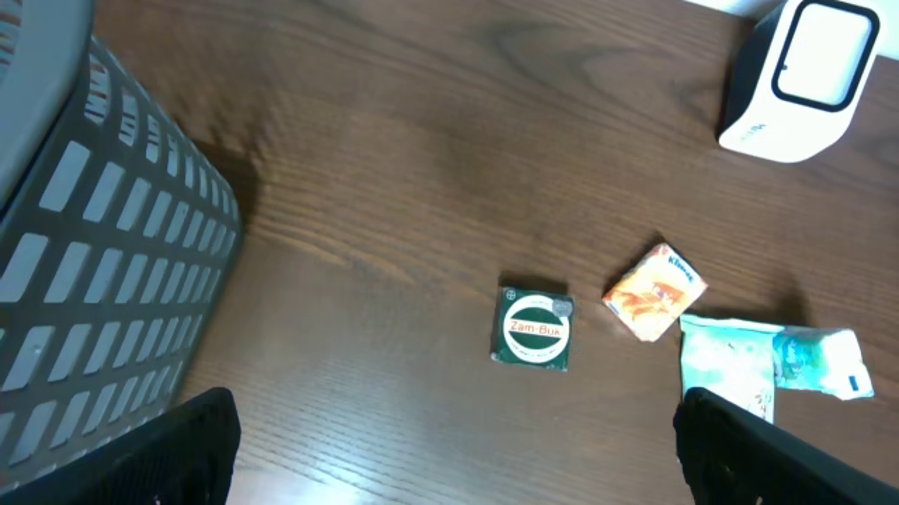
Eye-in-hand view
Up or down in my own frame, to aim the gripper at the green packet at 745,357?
down
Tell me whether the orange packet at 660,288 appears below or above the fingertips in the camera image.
above
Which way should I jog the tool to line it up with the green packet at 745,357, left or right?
right
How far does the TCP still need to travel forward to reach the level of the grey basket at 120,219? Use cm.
12.6 cm
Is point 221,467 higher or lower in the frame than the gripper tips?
lower
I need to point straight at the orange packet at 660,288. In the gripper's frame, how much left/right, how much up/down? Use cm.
right by 17.9 cm, then down by 12.6 cm
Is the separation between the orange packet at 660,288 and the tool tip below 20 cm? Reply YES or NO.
NO
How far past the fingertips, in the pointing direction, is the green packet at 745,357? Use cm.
23.7 cm
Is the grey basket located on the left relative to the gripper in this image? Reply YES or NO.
YES
